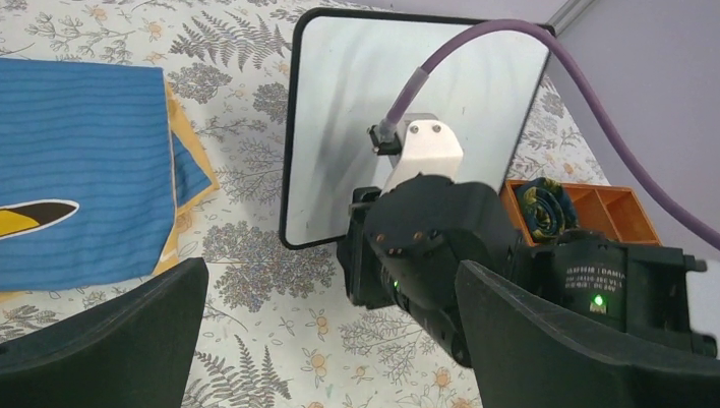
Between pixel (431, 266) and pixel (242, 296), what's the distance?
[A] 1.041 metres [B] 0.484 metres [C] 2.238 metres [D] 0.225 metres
D
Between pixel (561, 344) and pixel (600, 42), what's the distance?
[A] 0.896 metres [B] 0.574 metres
A
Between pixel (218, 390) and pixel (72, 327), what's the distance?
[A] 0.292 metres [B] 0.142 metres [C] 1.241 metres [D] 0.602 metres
A
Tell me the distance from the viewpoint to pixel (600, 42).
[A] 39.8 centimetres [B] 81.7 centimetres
B
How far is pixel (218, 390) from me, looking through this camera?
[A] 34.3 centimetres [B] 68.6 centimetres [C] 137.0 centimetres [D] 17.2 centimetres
A
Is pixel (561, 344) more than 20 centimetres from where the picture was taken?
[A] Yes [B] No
B
